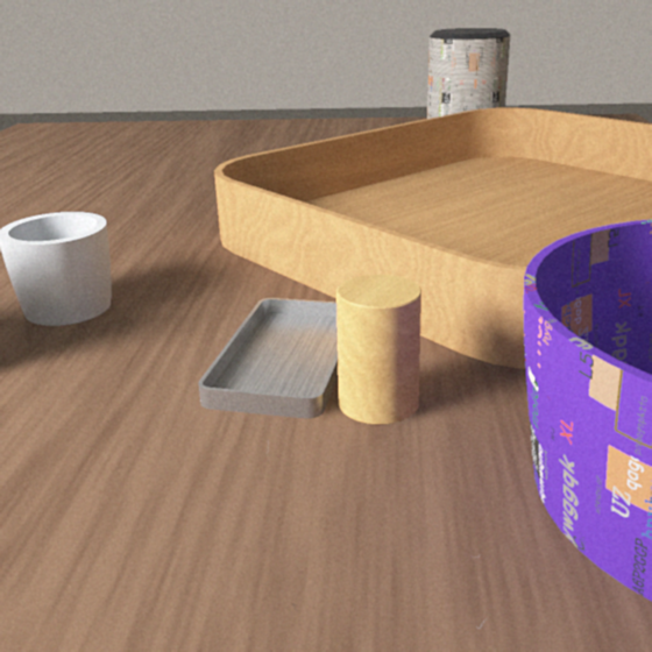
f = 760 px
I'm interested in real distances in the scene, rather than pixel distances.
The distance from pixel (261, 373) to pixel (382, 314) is 8 centimeters.
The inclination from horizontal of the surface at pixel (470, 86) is 90 deg.
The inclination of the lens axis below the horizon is 25 deg.
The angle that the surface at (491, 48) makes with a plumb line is 0 deg.
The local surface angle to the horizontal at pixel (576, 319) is 82 deg.
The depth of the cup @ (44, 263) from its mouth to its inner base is 4 centimeters.
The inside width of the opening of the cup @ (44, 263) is 5 centimeters.
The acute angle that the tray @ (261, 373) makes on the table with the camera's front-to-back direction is 13 deg.
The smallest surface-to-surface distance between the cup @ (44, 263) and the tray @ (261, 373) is 9 centimeters.
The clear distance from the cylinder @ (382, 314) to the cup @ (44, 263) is 15 centimeters.
